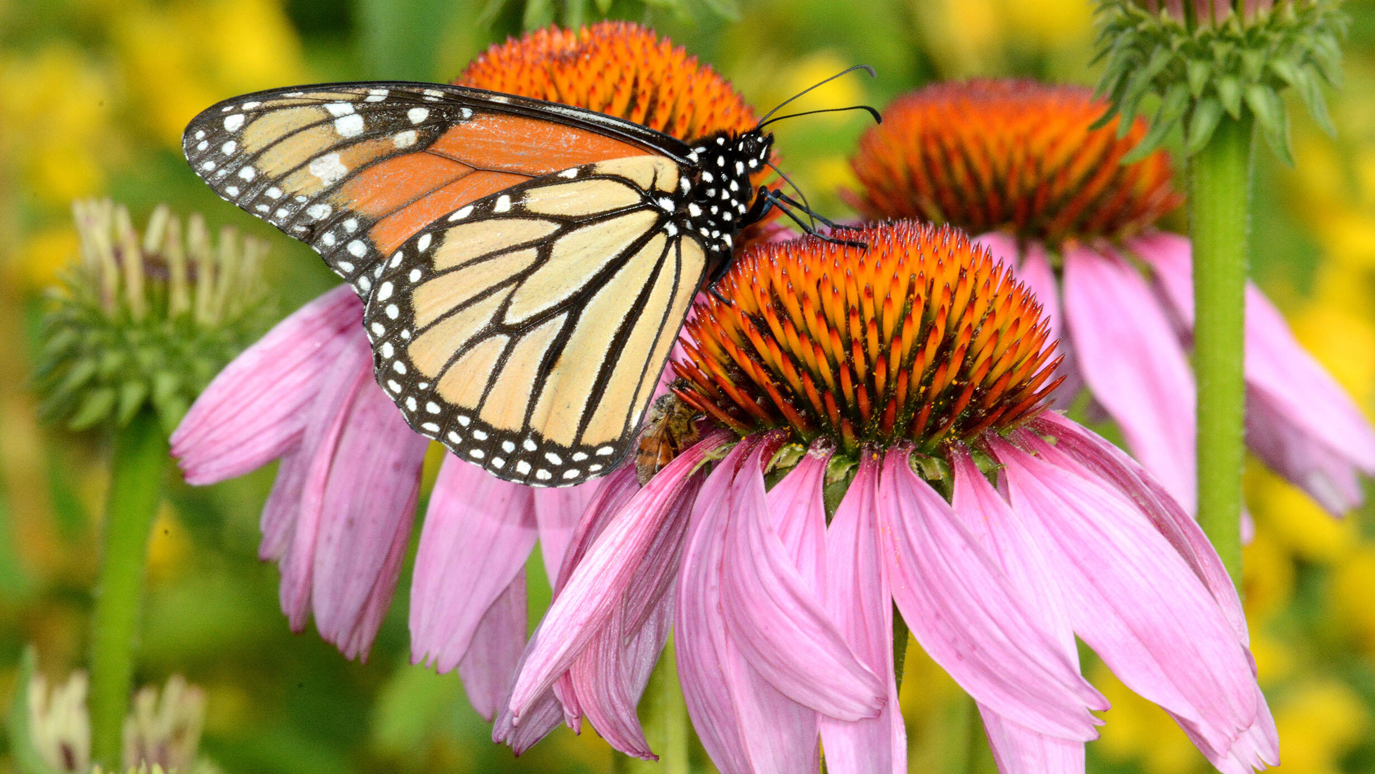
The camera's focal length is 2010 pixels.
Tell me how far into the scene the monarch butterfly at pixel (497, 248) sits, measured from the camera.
0.184 metres.
